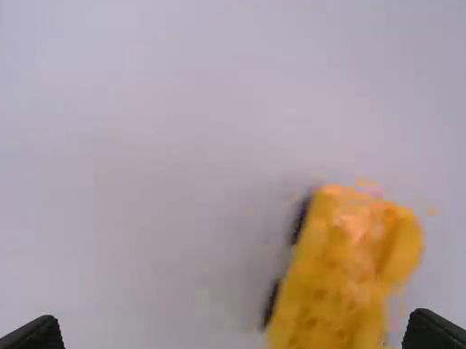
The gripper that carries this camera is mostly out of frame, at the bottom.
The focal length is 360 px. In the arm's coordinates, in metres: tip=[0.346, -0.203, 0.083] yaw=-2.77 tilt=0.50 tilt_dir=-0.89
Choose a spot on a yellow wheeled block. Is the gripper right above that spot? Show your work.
Yellow wheeled block: at (358, 246)
Where the gripper would land: (265, 267)
Offset right in the image: about 0.048 m
Offset up in the image: about 0.015 m
Image right, in the arm's axes = (cos(yaw), sin(yaw)) = (cos(-2.77), sin(-2.77)) = (-0.932, -0.363)
Image up, in the arm's axes = (-sin(yaw), cos(yaw)) = (0.363, -0.932)
Move = offset right * image right + offset up * image up = 0.048 * (-0.932, -0.363) + 0.015 * (0.363, -0.932) = (-0.039, -0.031) m
Target = tip + move = (0.346, -0.203) + (-0.039, -0.031) = (0.307, -0.234) m
Distance to move = sqrt((-0.039)^2 + (-0.031)^2) = 0.050 m
Lined up (within 0.02 m)? 0.050 >= 0.02, so no
